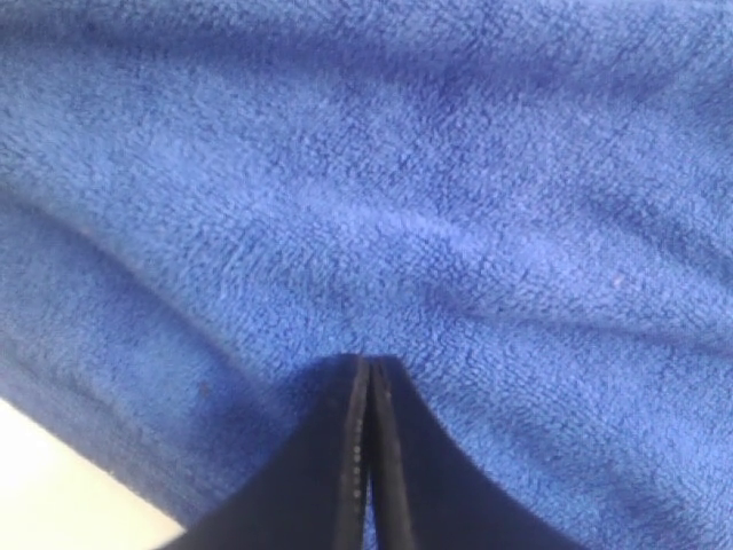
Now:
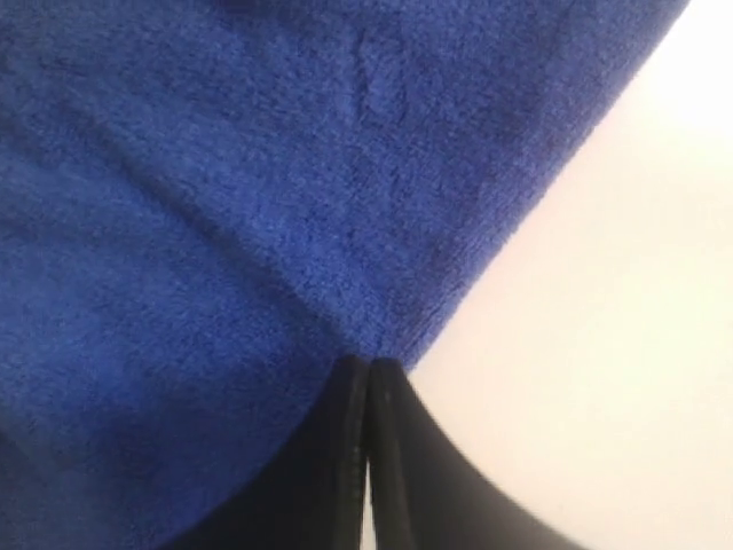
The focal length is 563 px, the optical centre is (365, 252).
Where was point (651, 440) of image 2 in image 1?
out of view
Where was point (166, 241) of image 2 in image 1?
hidden
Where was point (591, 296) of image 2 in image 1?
out of view
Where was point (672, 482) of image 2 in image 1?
out of view
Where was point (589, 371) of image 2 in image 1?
out of view
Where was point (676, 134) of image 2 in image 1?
out of view
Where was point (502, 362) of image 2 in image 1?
out of view
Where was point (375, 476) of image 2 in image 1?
on the gripper
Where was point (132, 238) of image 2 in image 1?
hidden
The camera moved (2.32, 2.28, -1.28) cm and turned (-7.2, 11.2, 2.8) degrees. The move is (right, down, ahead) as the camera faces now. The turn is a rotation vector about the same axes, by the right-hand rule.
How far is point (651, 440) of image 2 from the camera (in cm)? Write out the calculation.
Same point in image 1: out of view, so can't triangulate
Depth: about 17.8 cm
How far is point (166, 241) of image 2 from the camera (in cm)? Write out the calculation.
Same point in image 1: hidden, so can't triangulate
Depth: about 13.0 cm
